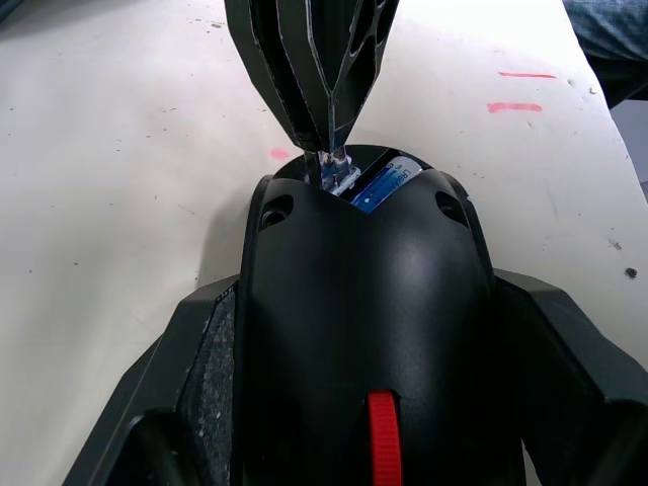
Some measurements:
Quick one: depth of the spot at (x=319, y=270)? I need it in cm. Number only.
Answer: 8.4
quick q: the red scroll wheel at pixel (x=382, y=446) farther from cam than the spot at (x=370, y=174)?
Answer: No
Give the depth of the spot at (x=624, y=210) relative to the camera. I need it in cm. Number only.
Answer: 12.9
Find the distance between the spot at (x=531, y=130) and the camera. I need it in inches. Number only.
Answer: 5.9
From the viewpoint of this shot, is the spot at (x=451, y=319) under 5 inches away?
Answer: Yes
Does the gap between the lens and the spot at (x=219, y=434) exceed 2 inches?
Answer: Yes
